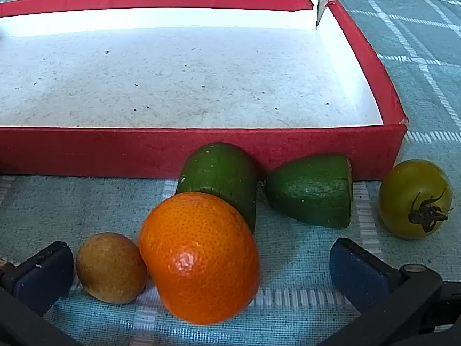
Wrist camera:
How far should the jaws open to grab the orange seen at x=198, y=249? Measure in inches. Approximately 1.3 inches.
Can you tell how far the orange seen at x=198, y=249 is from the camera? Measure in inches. Approximately 4.5 inches.
